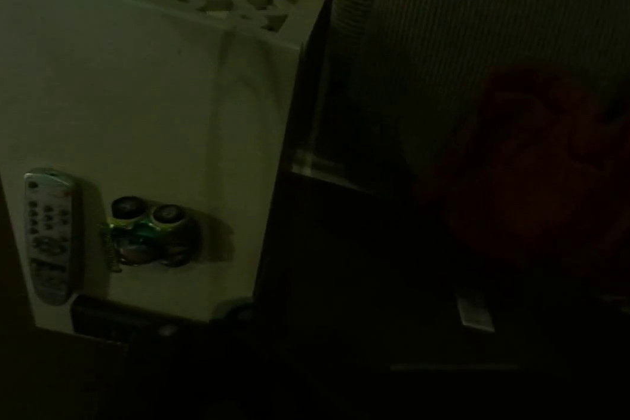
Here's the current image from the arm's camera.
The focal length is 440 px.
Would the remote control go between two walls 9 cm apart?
Yes.
